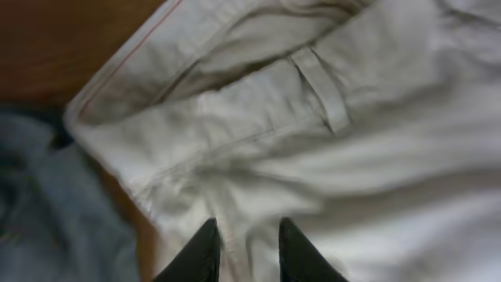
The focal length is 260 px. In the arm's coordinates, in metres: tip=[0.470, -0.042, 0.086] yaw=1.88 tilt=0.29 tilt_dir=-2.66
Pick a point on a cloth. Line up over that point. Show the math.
Cloth: at (343, 141)
Spot straight below the gripper: (256, 171)
Gap right in the image ≈ 0.057 m
Gap up in the image ≈ 0.022 m
Image right, in the arm's axes = (cos(yaw), sin(yaw)) = (cos(1.88), sin(1.88)) = (-0.304, 0.953)
Image up, in the arm's axes = (-sin(yaw), cos(yaw)) = (-0.953, -0.304)
Move = gap right × image right + gap up × image up = 0.057 × (-0.304, 0.953) + 0.022 × (-0.953, -0.304) = (-0.038, 0.048) m
New position = tip + move = (0.470, -0.042) + (-0.038, 0.048) = (0.432, 0.006) m
Length of the move = √((-0.038)² + 0.048²) = 0.061 m
Lined up before moving (within 0.02 m)? 0.061 ≥ 0.02, so no
